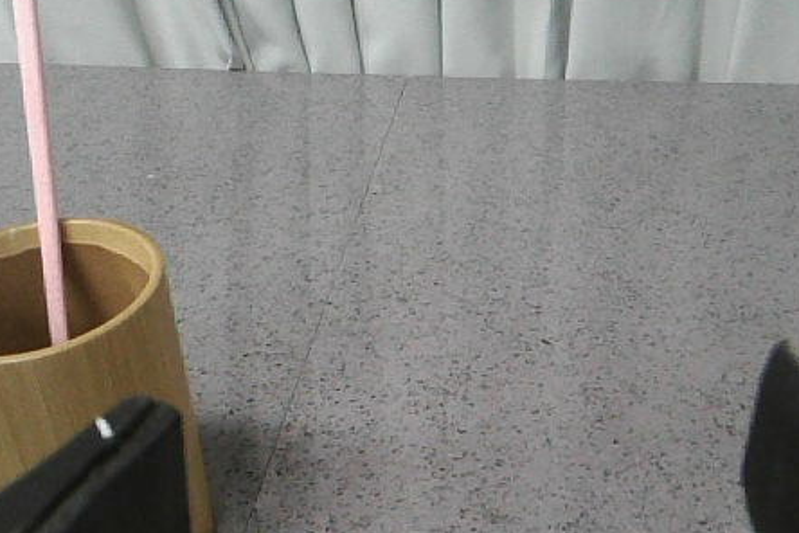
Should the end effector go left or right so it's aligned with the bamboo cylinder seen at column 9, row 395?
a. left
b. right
a

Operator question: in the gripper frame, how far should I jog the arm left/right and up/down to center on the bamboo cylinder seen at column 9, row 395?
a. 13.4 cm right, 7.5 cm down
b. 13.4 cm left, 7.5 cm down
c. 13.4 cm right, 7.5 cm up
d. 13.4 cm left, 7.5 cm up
b

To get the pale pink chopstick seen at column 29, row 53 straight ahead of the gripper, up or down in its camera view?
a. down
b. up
b

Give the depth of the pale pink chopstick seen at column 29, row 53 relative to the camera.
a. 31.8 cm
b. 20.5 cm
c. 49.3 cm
a

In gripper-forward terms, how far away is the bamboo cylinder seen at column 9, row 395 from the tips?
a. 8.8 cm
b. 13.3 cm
b

